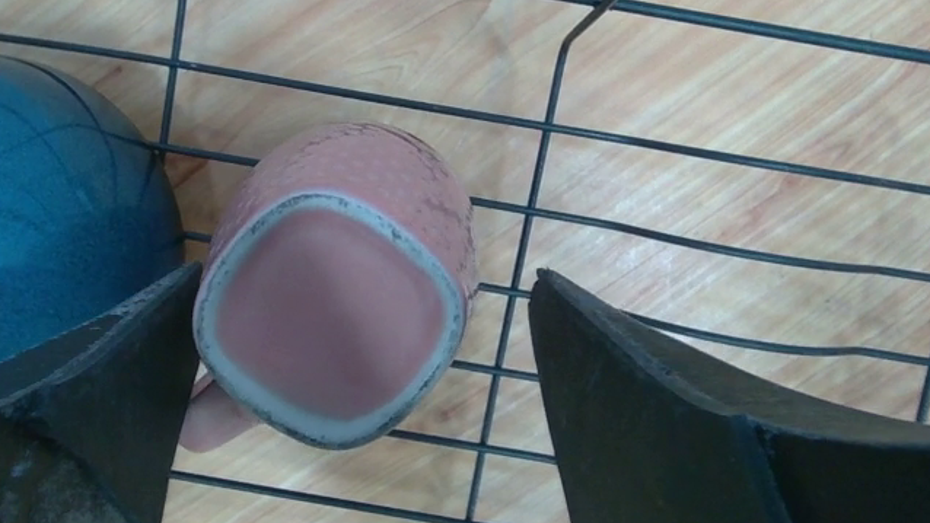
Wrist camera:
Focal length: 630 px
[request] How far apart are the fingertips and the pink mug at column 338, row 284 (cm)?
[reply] 4.3
